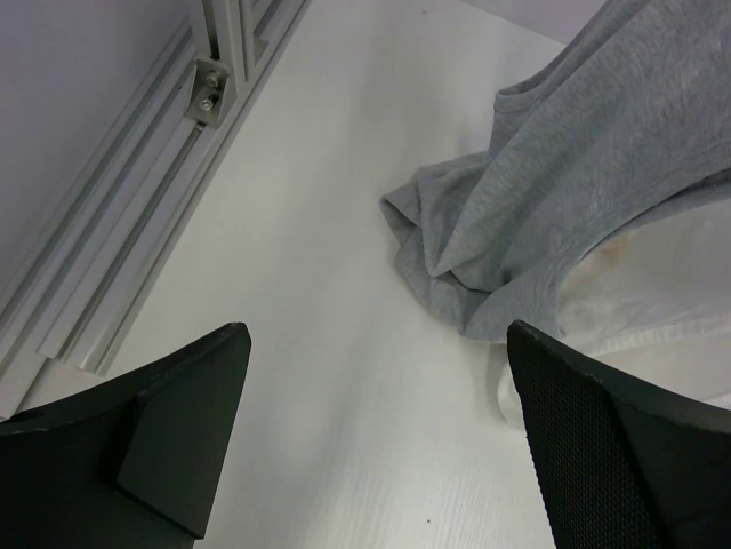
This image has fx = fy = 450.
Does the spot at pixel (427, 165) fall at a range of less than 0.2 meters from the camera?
no

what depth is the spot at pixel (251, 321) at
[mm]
402 millimeters

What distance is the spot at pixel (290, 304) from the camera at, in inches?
16.3 inches

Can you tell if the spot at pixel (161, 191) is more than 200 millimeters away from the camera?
yes

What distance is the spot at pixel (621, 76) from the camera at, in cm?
24.4 centimeters

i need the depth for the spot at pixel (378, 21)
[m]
0.565 meters

